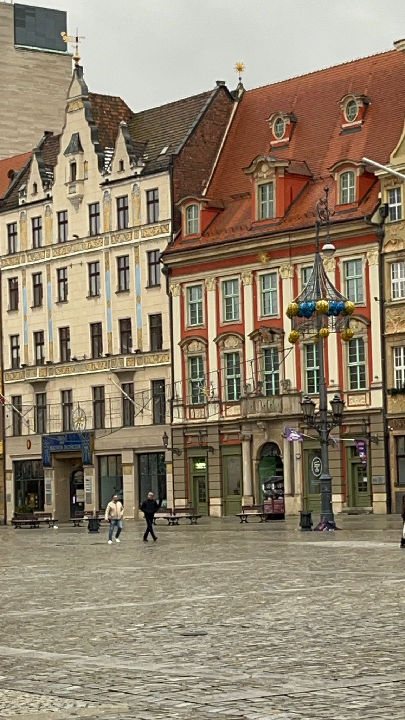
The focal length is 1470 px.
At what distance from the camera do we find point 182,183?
225 feet

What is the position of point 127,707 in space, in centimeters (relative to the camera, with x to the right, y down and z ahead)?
(-56, 261, 1109)

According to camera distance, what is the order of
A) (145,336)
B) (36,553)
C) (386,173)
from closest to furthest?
(36,553) → (386,173) → (145,336)

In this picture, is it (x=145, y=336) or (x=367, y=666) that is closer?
(x=367, y=666)

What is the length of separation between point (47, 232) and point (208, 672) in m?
63.2

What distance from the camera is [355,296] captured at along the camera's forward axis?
59.9 meters

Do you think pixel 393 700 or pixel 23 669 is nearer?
pixel 393 700

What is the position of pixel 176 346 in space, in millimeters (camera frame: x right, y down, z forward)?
(-1178, -617, 67250)

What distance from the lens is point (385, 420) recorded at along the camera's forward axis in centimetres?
5819

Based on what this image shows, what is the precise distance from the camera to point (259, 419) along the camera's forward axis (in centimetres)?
6231

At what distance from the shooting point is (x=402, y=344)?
2279 inches

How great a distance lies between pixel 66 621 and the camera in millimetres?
18328

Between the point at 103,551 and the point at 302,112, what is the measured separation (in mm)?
35032

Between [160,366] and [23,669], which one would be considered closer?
[23,669]

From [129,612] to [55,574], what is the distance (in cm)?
918

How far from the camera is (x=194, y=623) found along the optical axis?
17469 millimetres

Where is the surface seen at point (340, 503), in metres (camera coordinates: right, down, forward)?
(5.58, 5.77, 59.44)

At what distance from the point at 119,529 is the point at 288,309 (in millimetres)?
8542

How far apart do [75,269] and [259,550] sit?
39949 millimetres

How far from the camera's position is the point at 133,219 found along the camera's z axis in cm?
6981

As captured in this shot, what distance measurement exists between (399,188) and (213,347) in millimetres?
11919

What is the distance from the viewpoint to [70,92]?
74.8 metres

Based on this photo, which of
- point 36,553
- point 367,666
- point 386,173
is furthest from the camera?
point 386,173
